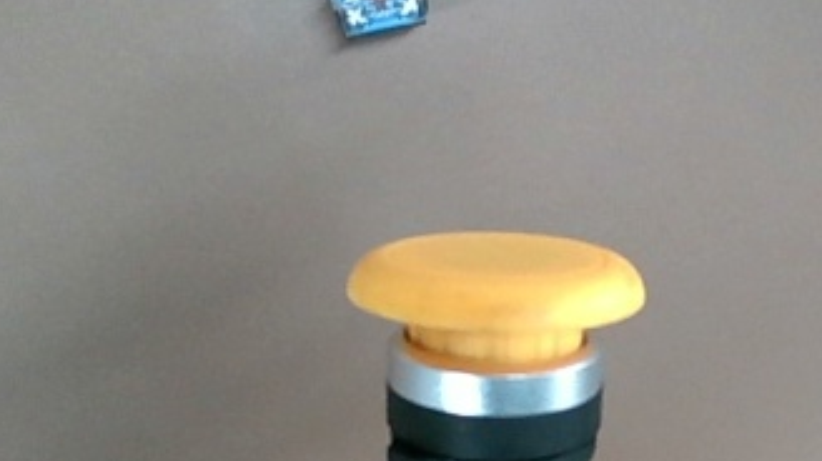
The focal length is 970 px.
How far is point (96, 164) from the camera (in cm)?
39.5
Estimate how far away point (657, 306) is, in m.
0.47
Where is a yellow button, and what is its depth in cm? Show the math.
Location: (487, 299)
Opposite edges: (352, 300), (642, 300)
Size in pixels = 642 - 352 = 290 px
Real size ~ 4.0 cm
Depth = focal length * real size / size in pixels = 970 * 4.0 / 290 = 13.4 cm
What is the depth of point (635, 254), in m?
0.46
